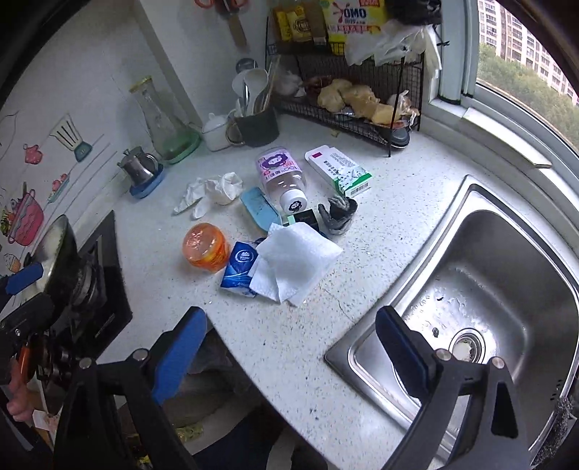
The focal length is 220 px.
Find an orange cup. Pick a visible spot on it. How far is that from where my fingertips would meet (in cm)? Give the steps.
Where the fingertips would meet: at (293, 304), depth ~ 12.9 cm
Orange cup: at (204, 251), depth ~ 27.8 cm
Ahead = object depth - fingertip depth = 27.8 - 12.9 = 14.9 cm
Right of the fingertips ~ -11.9 cm
Down from the fingertips ~ -2.7 cm
Straight-line distance = sqrt(ahead**2 + right**2 + down**2) = sqrt(14.9**2 + (-11.9)**2 + (-2.7)**2) = 19.3 cm
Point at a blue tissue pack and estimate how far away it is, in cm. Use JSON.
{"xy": [239, 269], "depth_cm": 28.3}
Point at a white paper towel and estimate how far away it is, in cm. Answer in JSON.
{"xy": [298, 262], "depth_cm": 24.7}
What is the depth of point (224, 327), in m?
0.267
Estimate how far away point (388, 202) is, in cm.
31.6
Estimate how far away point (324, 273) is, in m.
0.263
